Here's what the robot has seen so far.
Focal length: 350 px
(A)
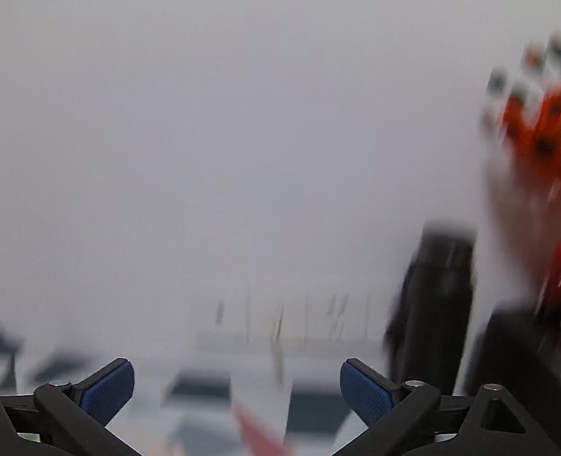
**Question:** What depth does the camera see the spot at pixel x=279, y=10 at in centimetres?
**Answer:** ~44.2 centimetres

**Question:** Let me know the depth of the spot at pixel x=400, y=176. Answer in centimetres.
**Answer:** ~46.2 centimetres

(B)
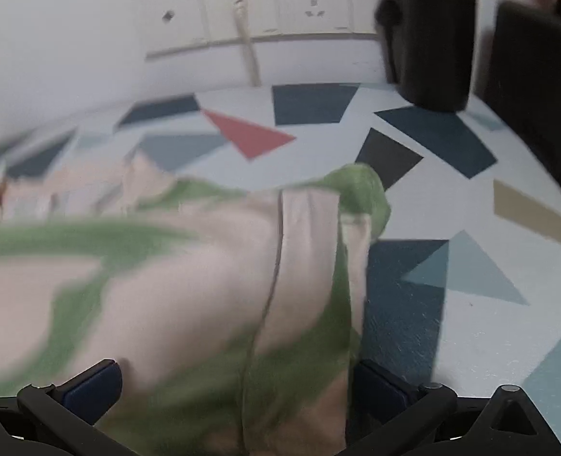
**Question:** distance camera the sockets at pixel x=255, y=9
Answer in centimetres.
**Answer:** ~37.6 centimetres

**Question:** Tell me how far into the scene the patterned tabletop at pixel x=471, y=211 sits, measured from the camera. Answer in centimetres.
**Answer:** ~23.8 centimetres

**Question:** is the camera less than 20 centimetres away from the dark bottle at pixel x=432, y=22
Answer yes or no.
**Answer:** No

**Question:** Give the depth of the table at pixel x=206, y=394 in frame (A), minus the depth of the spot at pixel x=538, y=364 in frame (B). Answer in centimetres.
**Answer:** 33.2 centimetres

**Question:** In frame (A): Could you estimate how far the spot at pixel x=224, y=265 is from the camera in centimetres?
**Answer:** ~51.0 centimetres

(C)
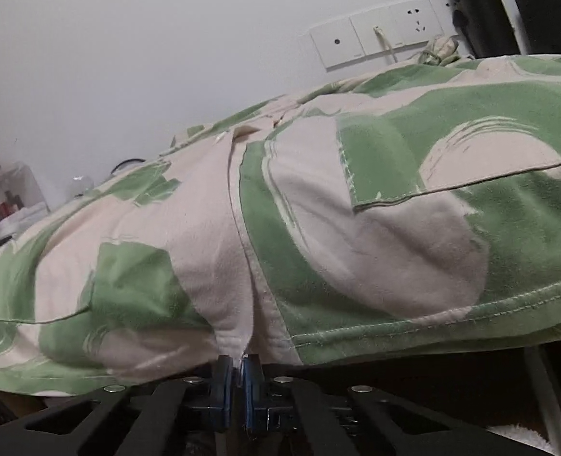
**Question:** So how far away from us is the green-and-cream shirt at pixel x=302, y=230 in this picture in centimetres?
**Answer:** ~14.7 centimetres

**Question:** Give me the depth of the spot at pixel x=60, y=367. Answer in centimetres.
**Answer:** ~18.4 centimetres

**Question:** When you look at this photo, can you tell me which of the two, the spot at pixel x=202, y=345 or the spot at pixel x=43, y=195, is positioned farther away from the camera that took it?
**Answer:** The spot at pixel x=43, y=195

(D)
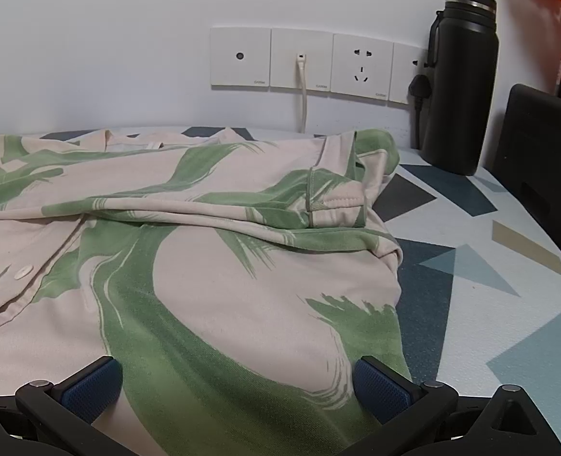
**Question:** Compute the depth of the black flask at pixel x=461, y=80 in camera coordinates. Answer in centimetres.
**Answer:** ~38.7 centimetres

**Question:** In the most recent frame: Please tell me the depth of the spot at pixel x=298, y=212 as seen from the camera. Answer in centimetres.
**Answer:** ~24.3 centimetres

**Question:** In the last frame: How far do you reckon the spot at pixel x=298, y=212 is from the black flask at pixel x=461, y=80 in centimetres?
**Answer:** ~31.7 centimetres

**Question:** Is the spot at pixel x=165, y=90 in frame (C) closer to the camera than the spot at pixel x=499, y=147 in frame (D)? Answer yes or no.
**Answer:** No

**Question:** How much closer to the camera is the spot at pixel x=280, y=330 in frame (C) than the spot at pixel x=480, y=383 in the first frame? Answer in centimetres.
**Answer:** 25.9 centimetres

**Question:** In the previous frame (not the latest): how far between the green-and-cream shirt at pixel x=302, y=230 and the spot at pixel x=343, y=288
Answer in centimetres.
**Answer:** ~2.9 centimetres

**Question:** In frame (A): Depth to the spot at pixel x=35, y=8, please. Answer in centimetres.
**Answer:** ~47.7 centimetres

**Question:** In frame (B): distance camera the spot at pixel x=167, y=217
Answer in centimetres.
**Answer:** ~21.8 centimetres

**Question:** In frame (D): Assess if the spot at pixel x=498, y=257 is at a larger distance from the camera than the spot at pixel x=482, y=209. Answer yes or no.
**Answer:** No

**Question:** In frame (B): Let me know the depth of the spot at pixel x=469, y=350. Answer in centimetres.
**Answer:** ~15.9 centimetres

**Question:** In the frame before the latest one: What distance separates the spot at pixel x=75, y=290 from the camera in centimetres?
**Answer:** ~18.3 centimetres

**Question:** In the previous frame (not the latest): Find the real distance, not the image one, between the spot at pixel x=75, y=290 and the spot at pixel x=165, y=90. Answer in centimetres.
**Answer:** ~71.1 centimetres

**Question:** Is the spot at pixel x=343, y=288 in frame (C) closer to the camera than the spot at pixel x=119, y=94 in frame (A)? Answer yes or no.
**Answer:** Yes

